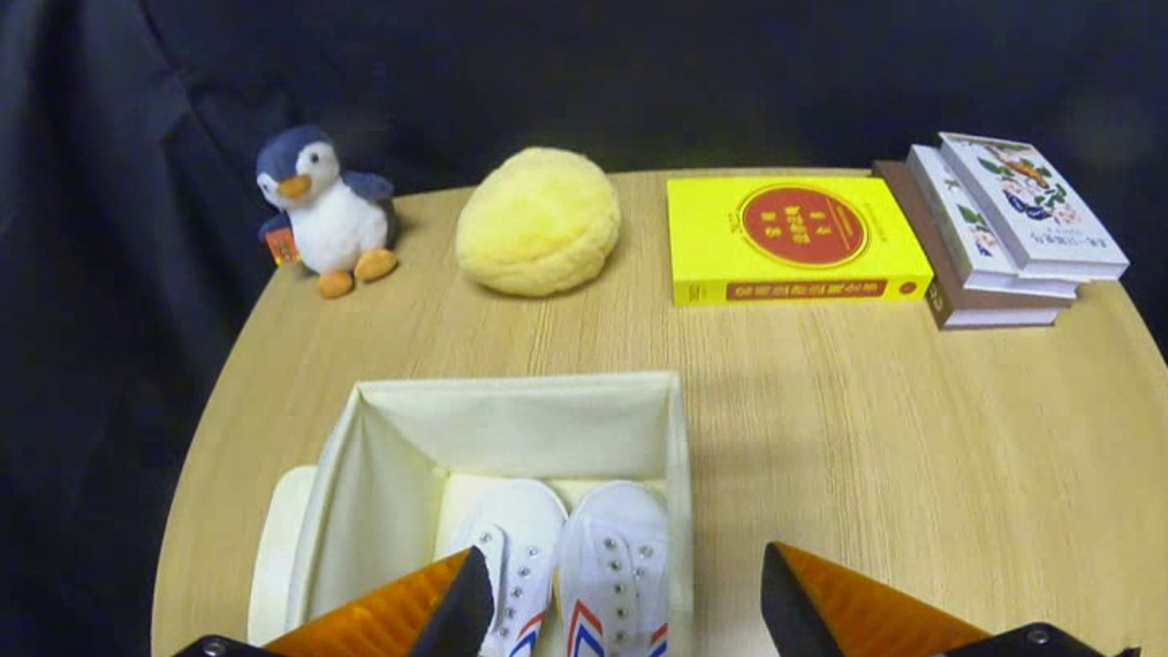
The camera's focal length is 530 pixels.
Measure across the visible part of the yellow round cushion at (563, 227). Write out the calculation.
Physical size ≈ 15.9 cm
Opposite edges: (464, 208), (621, 239)
Size in the image = √((621 − 464)² + (239 − 208)²) = 160 px
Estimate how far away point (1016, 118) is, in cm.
55.5
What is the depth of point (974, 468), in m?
0.376
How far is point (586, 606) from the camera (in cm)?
28.7
